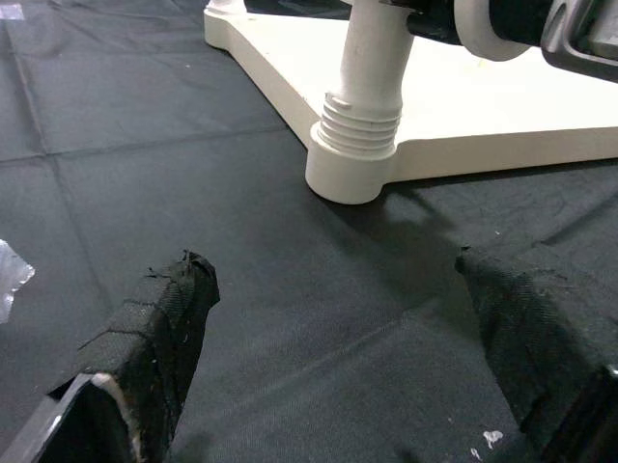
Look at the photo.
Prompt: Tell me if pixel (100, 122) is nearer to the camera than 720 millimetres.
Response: Yes

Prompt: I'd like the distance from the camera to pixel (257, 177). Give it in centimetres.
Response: 27.7 centimetres

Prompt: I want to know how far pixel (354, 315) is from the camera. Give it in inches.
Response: 7.5 inches

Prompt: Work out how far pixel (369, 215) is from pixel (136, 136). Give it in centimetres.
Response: 19.5 centimetres

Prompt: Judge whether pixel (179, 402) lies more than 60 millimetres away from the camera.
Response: Yes

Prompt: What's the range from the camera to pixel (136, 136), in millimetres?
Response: 307 millimetres

